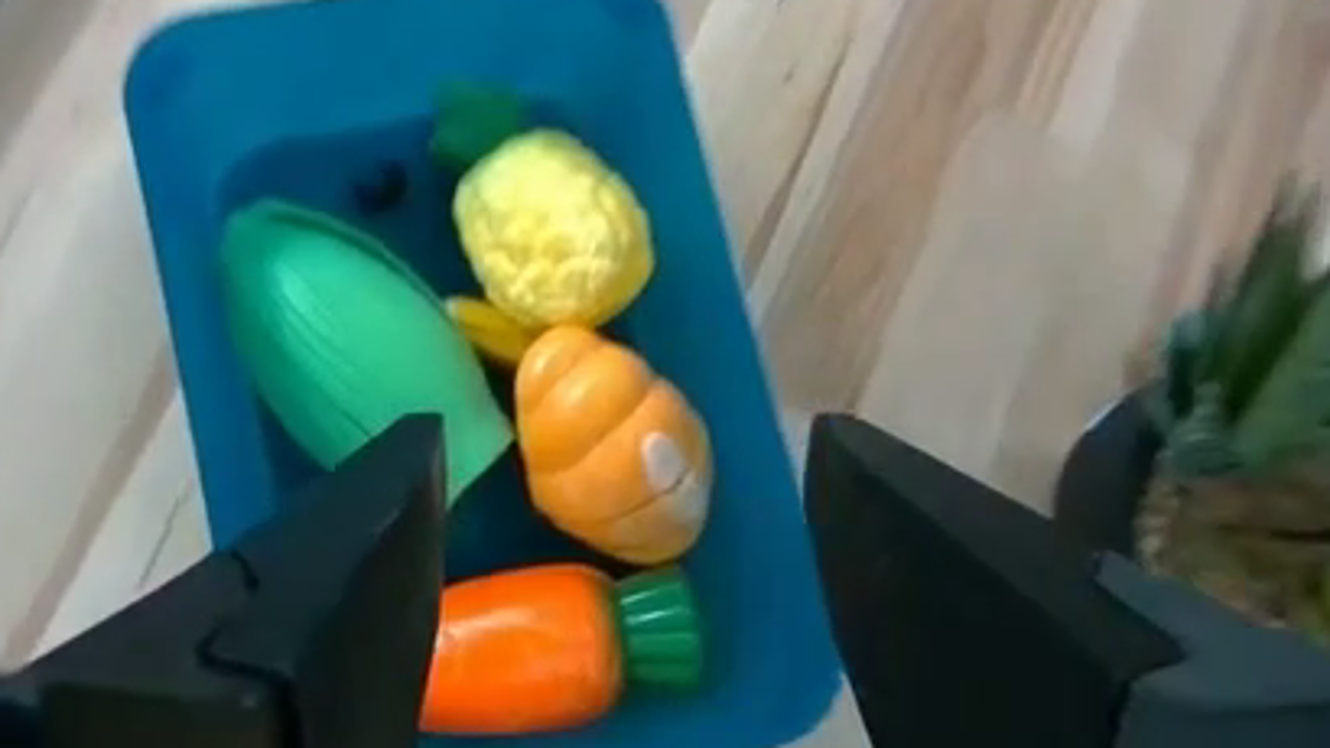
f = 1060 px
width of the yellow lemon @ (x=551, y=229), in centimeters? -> Roughly 4.4 centimeters.
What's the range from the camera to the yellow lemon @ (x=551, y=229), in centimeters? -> 25.7 centimeters, roughly.
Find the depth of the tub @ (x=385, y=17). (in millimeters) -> It's 253 millimeters away.
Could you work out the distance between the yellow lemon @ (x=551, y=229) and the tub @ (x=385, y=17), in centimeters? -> About 6.4 centimeters apart.
